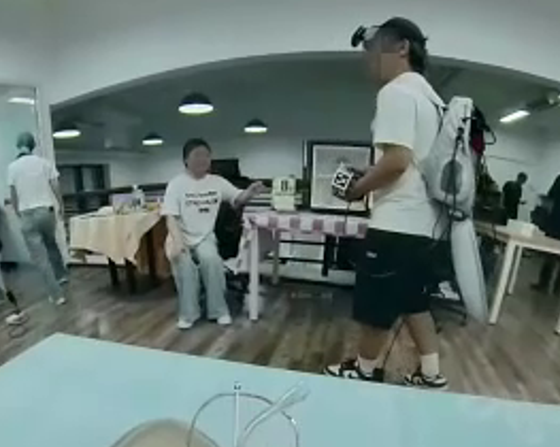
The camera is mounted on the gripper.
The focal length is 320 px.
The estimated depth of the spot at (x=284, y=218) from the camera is 203 centimeters.
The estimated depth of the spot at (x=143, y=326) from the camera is 203 centimeters.
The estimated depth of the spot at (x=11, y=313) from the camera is 218 centimeters.
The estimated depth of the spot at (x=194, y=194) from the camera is 207 centimeters.
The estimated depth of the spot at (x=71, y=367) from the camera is 33 centimeters.
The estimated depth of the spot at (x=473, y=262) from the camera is 112 centimeters.
